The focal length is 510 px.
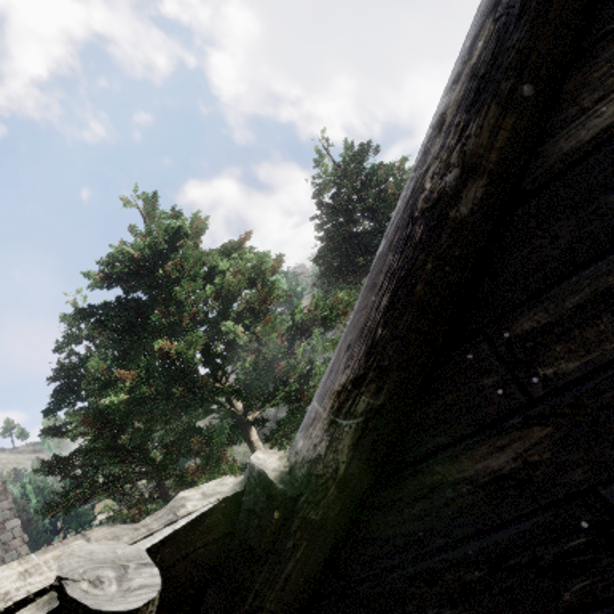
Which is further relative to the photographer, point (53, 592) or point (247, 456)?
point (247, 456)

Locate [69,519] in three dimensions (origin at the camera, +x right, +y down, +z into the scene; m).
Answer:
(-25.61, 22.61, 53.64)

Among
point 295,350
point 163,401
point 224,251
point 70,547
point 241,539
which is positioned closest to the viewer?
point 70,547

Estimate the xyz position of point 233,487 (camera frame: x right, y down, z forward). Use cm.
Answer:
(-32, 74, 215)

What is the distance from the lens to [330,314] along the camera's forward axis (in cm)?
874

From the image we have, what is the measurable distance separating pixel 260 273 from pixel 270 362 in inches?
60.1

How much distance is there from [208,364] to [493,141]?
7.81 metres

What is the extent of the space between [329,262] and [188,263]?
16767 mm

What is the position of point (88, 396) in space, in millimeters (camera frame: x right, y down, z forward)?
(-6597, 2666, 14841)

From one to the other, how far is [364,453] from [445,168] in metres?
1.11

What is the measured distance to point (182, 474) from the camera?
9.03 m

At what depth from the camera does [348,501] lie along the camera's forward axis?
213cm

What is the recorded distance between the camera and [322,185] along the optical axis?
19.5 metres

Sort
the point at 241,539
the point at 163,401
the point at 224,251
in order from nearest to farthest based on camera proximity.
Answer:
the point at 241,539 → the point at 163,401 → the point at 224,251

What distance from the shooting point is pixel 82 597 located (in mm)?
1346

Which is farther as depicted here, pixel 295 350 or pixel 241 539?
pixel 295 350

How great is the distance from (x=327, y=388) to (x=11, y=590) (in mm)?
1260

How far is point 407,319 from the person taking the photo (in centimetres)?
194

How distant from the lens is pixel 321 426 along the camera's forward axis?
82.4 inches

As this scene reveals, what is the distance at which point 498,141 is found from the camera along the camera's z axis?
72.3 inches

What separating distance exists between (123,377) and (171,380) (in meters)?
1.08

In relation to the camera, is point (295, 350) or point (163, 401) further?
point (295, 350)

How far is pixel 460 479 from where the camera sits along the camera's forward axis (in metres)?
2.03
